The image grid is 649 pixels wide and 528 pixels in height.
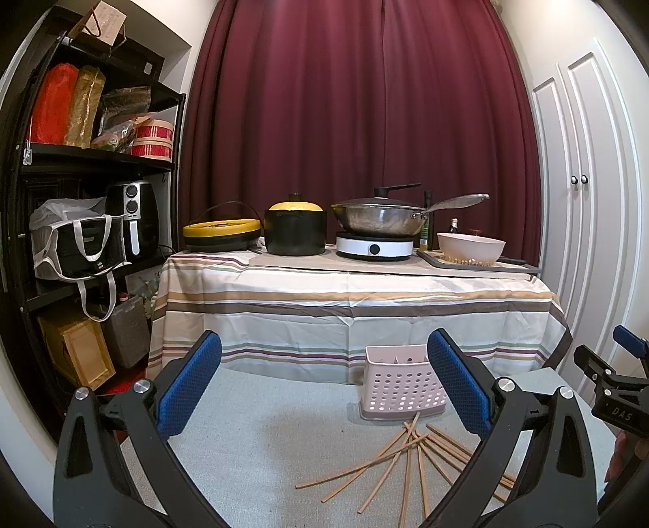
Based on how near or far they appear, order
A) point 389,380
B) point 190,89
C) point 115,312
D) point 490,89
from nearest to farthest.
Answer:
point 389,380
point 115,312
point 490,89
point 190,89

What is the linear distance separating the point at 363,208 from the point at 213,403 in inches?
24.33

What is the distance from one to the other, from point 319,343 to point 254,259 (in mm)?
316

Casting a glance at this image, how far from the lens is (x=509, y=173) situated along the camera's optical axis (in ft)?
2.802

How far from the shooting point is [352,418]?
0.428m

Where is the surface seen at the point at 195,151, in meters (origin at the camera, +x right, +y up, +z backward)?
(-0.630, 0.539, -1.014)

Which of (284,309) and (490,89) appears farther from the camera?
(490,89)

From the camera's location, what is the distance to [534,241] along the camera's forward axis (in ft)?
2.755

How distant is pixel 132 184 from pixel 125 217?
0.437ft

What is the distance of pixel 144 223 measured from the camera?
772 millimetres

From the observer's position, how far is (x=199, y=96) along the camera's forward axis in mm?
948

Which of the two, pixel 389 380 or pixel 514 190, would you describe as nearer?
pixel 389 380

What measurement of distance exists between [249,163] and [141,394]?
118.5 cm

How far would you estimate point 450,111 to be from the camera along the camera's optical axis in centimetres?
91.9

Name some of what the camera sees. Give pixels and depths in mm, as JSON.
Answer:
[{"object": "grey tabletop", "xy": [252, 438], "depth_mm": 360}, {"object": "pale pink perforated utensil basket", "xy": [402, 384], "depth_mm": 398}]

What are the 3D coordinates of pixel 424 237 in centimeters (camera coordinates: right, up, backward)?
(40.7, 10.4, -96.7)

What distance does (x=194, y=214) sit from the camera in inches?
42.89

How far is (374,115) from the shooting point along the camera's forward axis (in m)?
0.980
